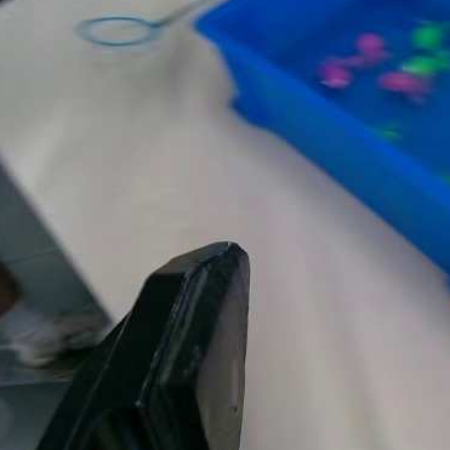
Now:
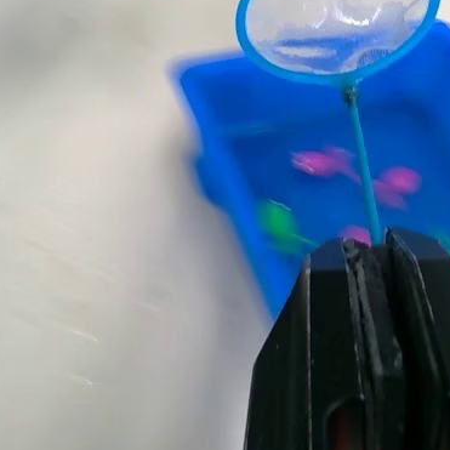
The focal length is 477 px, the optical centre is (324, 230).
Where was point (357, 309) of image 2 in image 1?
on the gripper
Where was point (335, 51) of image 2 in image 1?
out of view
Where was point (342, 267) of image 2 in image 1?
on the gripper
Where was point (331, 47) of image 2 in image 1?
out of view
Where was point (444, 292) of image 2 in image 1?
on the gripper
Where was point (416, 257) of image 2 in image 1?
on the gripper
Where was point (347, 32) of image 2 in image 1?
out of view
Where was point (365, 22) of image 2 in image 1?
out of view
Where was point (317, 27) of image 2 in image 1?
out of view
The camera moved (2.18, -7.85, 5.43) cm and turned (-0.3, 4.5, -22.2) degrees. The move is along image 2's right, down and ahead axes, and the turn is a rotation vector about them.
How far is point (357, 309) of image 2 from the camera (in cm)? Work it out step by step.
Same point in image 1: it moves with the camera, so can't triangulate
Estimated depth ~ 6.7 cm
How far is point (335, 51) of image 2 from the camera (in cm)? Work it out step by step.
Same point in image 1: out of view, so can't triangulate
Estimated depth ~ 17.9 cm
